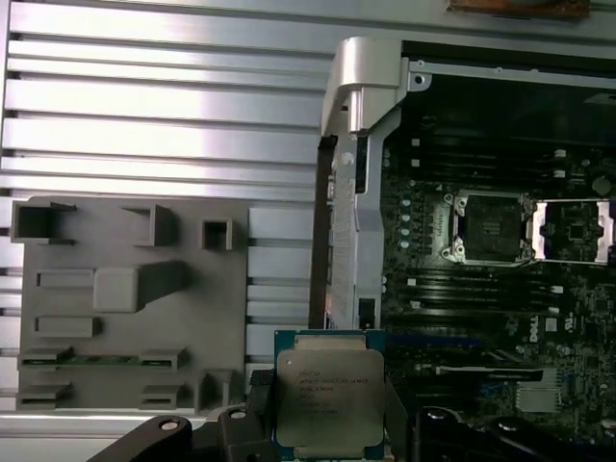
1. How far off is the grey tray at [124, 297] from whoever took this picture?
24.2 cm
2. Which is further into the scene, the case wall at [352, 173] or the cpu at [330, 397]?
The case wall
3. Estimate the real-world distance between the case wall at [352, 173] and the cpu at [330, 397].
14.3 cm
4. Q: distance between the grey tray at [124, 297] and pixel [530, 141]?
39.7 cm
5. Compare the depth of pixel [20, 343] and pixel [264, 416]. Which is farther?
Pixel [20, 343]
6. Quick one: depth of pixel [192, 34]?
39.5 cm
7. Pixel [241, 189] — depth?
39.4 cm
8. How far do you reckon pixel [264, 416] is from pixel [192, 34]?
40.0 cm
